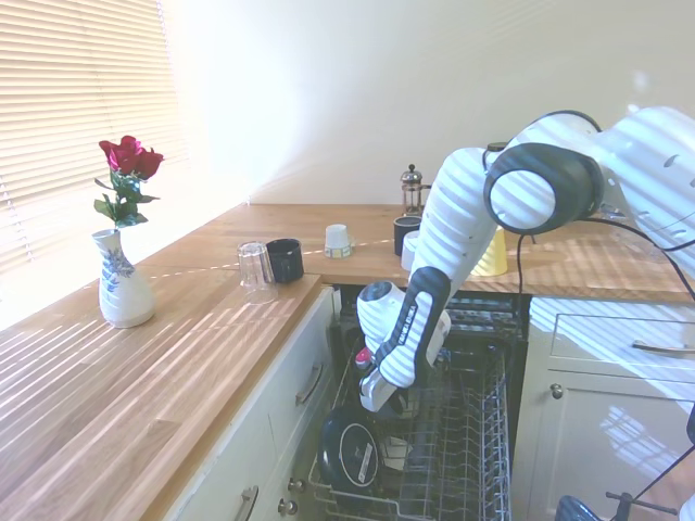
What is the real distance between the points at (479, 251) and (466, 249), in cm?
2.4
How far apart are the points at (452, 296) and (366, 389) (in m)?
0.317
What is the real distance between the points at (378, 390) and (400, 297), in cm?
21.0
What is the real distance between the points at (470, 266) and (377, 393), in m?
0.368
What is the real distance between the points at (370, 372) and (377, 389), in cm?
3.7
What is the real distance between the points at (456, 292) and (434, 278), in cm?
4.0
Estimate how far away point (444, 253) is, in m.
0.666
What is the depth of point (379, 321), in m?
0.825
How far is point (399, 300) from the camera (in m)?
0.820
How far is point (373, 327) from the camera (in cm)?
83.5
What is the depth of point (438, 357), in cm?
73.1
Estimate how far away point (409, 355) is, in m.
0.735
